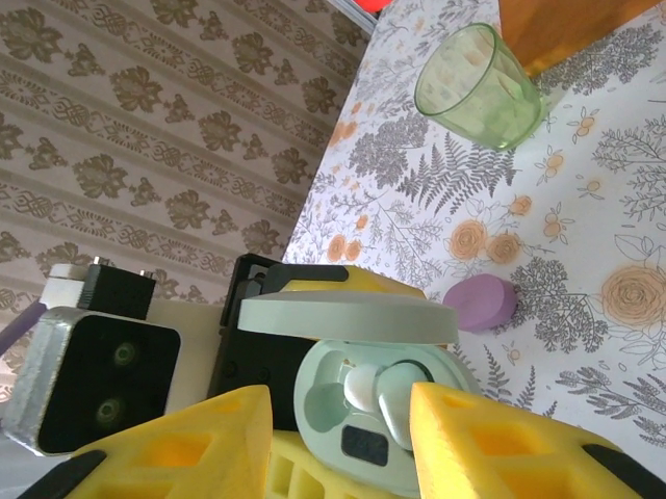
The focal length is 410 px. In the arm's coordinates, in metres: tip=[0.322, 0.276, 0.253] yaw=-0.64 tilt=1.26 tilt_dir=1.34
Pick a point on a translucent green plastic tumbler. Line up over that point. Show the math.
Translucent green plastic tumbler: at (475, 88)
Where the gripper would land: (397, 415)
Offset right in the image ≈ 0.003 m
Offset up in the image ≈ 0.250 m
Image right, in the arm's axes = (cos(yaw), sin(yaw)) = (cos(-0.64), sin(-0.64)) = (0.802, -0.597)
Image up, in the arm's axes = (-sin(yaw), cos(yaw)) = (0.597, 0.802)
Move = offset right × image right + offset up × image up = 0.003 × (0.802, -0.597) + 0.250 × (0.597, 0.802) = (0.152, 0.199) m
Target = tip + move = (0.322, 0.276) + (0.152, 0.199) = (0.474, 0.475) m
Length of the move = √(0.152² + 0.199²) = 0.250 m
Lined up before the move (within 0.02 m)? 0.250 ≥ 0.02, so no
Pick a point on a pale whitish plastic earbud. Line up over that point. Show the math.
Pale whitish plastic earbud: at (373, 390)
Where the gripper would land: (397, 415)
Offset right in the image ≈ -0.005 m
Offset up in the image ≈ 0.006 m
Image right, in the arm's axes = (cos(yaw), sin(yaw)) = (cos(-0.64), sin(-0.64)) = (0.802, -0.597)
Image up, in the arm's axes = (-sin(yaw), cos(yaw)) = (0.597, 0.802)
Move = offset right × image right + offset up × image up = -0.005 × (0.802, -0.597) + 0.006 × (0.597, 0.802) = (0.000, 0.008) m
Target = tip + move = (0.322, 0.276) + (0.000, 0.008) = (0.322, 0.284) m
Length of the move = √(0.000² + 0.008²) = 0.008 m
Lined up before the move (within 0.02 m)? 0.008 < 0.02, so yes
